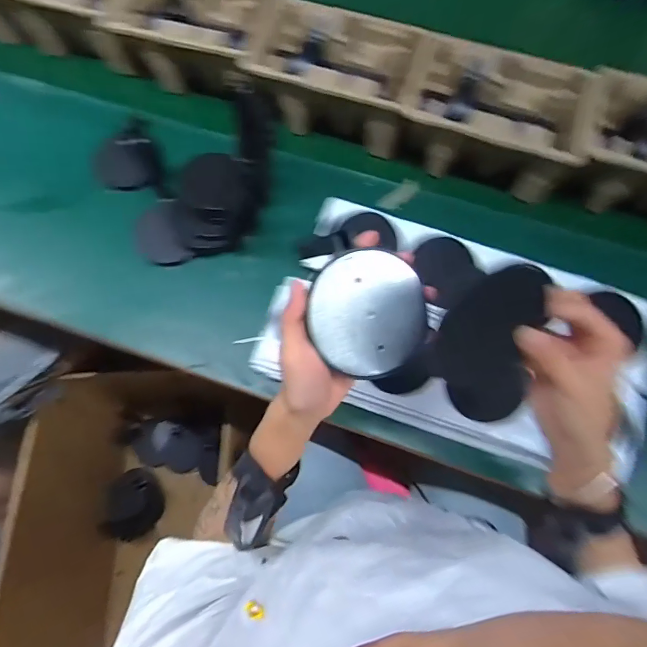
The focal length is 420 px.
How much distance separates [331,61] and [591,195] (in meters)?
0.42

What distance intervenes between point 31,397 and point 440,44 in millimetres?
916

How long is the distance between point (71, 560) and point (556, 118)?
1.17m

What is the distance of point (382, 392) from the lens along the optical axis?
0.48 meters

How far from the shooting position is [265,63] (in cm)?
54.4

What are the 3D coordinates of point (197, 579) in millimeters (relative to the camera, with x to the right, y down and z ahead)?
(-102, 206, 340)

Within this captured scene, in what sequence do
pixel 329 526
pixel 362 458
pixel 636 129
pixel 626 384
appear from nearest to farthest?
pixel 329 526, pixel 626 384, pixel 636 129, pixel 362 458

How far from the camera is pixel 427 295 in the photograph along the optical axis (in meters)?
0.34

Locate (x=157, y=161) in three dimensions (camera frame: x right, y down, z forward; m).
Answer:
(-0.235, -0.229, 0.599)

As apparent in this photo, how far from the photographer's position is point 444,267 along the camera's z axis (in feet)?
1.91

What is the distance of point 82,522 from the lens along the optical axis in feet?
3.06

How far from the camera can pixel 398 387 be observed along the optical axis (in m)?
0.47

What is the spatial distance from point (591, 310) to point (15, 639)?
1.04m

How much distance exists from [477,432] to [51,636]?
89.3cm

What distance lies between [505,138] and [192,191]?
0.40 metres

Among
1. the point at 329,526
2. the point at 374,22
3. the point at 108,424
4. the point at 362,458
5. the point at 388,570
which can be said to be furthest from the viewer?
the point at 108,424

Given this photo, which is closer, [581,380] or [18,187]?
[581,380]

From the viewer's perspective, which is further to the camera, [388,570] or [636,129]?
[636,129]

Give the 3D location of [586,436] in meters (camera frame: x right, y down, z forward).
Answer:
(0.196, 0.084, 0.315)

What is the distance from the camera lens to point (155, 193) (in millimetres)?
599

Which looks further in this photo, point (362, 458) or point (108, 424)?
point (108, 424)

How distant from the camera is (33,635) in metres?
0.77

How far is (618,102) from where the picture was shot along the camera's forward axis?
0.55 m
